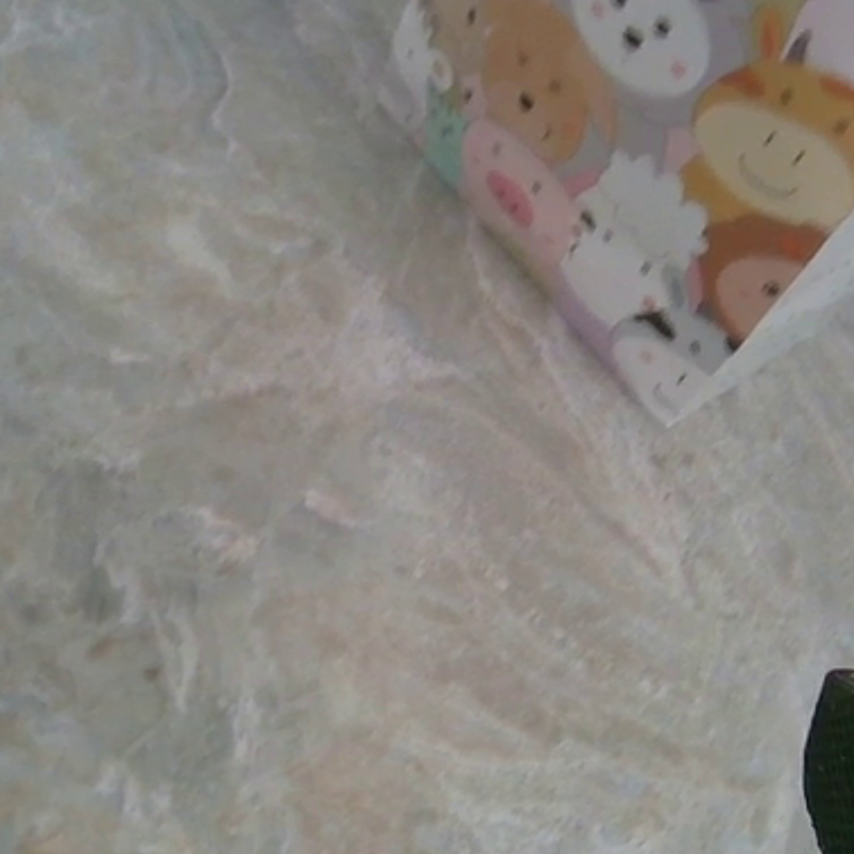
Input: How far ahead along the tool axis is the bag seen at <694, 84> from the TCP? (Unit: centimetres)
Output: 22.1cm or so.
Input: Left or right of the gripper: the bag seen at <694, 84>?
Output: Right for the bag seen at <694, 84>.
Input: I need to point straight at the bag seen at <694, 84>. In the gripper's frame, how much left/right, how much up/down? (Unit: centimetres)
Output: You'd move 9.3cm right and 3.8cm up.
